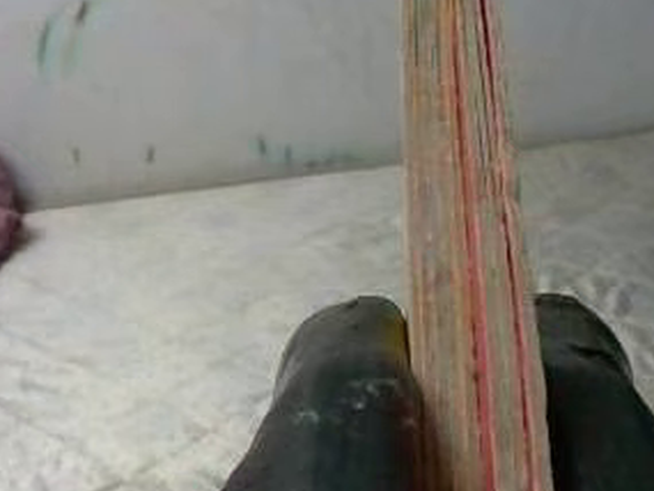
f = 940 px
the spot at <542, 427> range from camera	6.8 centimetres
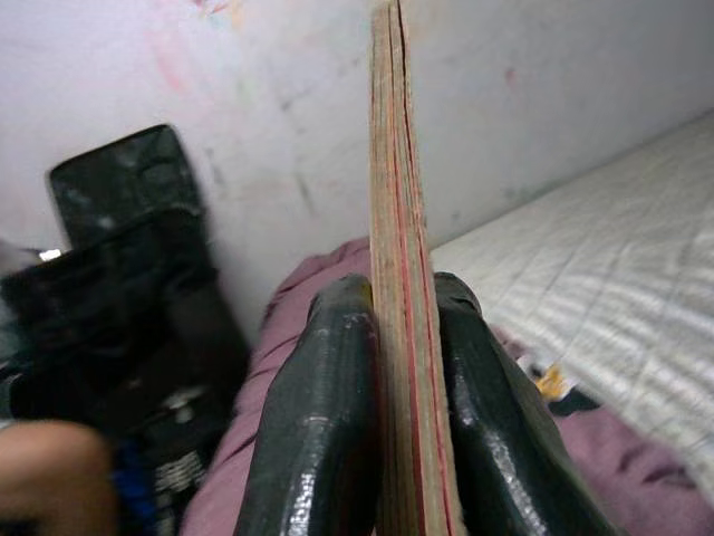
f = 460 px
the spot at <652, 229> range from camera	76.9 centimetres
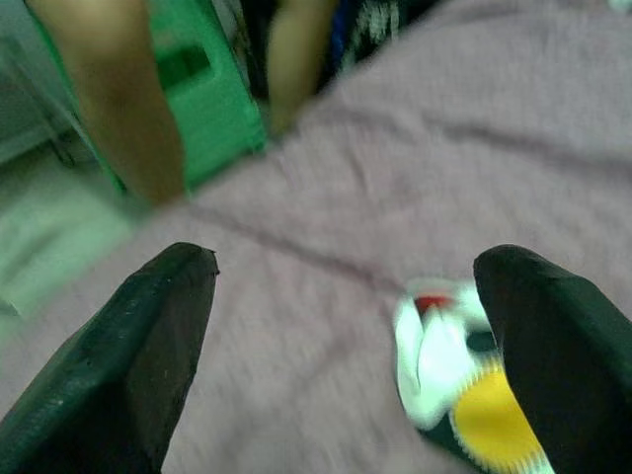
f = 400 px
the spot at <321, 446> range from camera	13.7 centimetres
